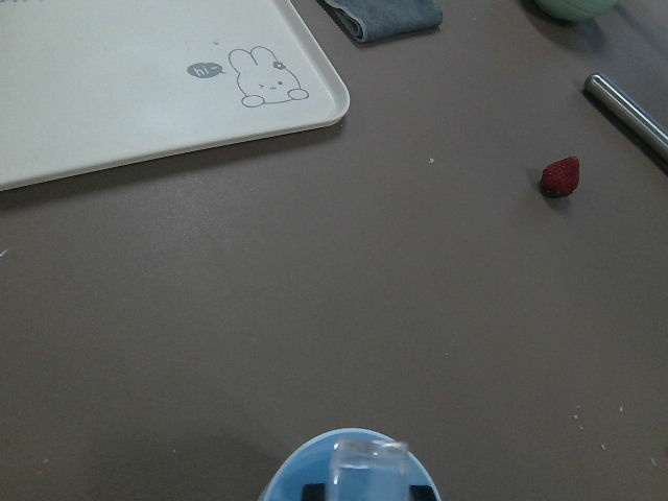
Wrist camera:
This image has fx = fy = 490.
> I want to know how far the spot at [342, 140] is from the camera.
A. 0.239 metres
B. 0.145 metres
C. 0.088 metres
D. 0.394 metres
D. 0.394 metres
> Need depth of the spot at [86, 102] from the camera.
A. 0.092 metres
B. 0.627 metres
C. 0.174 metres
D. 0.331 metres
D. 0.331 metres
> Is the spot at [544, 234] more than 0.95 metres from where the picture was taken?
A. Yes
B. No
B. No
> what depth is the spot at [633, 377] at
A. 0.371 metres
B. 0.170 metres
A. 0.371 metres
> Find the distance between the spot at [633, 377] and the spot at [342, 176].
A. 0.270 metres
B. 0.128 metres
C. 0.186 metres
D. 0.394 metres
A. 0.270 metres
> What is the depth value of the spot at [342, 176]?
A. 0.244 metres
B. 0.375 metres
C. 0.159 metres
B. 0.375 metres
